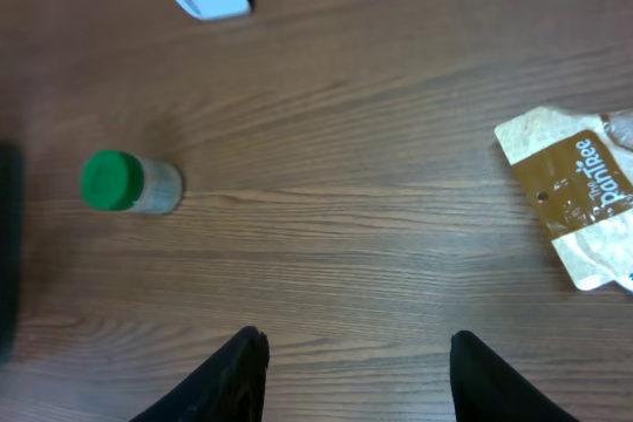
**Where does the packet at (626, 174) sit, left or right, with respect to the gripper?**
right

**Find the depth of the jar at (131, 183). I need it in metres. A rough figure will do.**
0.40

**From the fingertips, how far forward (along the gripper axis) is the packet at (626, 174)? I need it in metres. A rough figure will do.**
0.19

**Sideways move to line up with the jar at (131, 183), please. I need it in metres. A rough figure will do. Count right as positive.**
-0.25

